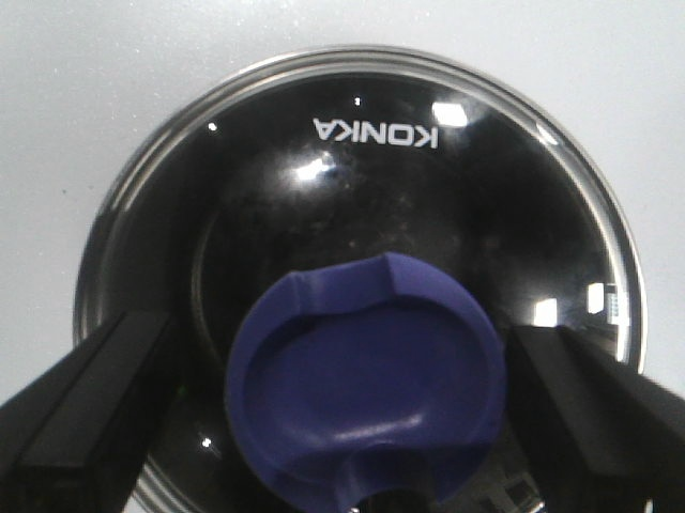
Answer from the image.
the spot at pixel (429,340) depth from viewpoint: 4.4 in
camera-to-spot at pixel (365,426) distance: 4.5 in
the spot at pixel (610,481) z distance from camera: 3.0 in
camera-nearest of the spot at pixel (109,103) and the spot at pixel (607,393): The spot at pixel (607,393)
the spot at pixel (638,59) camera distance: 9.4 in
direct distance the spot at pixel (610,481)–the spot at pixel (429,340): 1.7 in
estimated 3D distance, the spot at pixel (660,376) to the spot at pixel (365,426): 7.9 in
